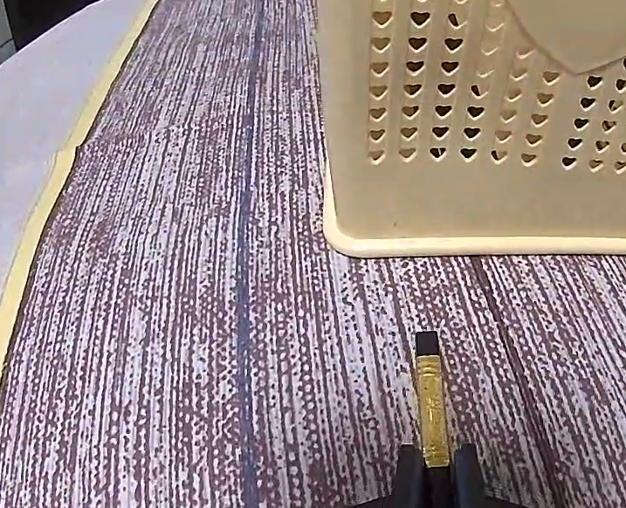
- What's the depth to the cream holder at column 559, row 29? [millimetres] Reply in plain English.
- The distance from the camera to the cream holder at column 559, row 29 is 109 mm.
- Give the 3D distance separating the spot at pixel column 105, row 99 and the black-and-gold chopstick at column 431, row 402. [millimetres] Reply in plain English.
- A string stretched from the spot at pixel column 105, row 99 to the black-and-gold chopstick at column 431, row 402 would measure 239 mm.
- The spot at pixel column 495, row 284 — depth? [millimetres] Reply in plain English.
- From the lens, the spot at pixel column 495, row 284 is about 158 mm away.
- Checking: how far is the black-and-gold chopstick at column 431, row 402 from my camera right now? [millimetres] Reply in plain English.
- The estimated depth of the black-and-gold chopstick at column 431, row 402 from the camera is 128 mm.
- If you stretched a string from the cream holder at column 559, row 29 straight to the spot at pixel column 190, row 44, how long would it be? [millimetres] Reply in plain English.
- The cream holder at column 559, row 29 and the spot at pixel column 190, row 44 sit about 251 mm from each other.
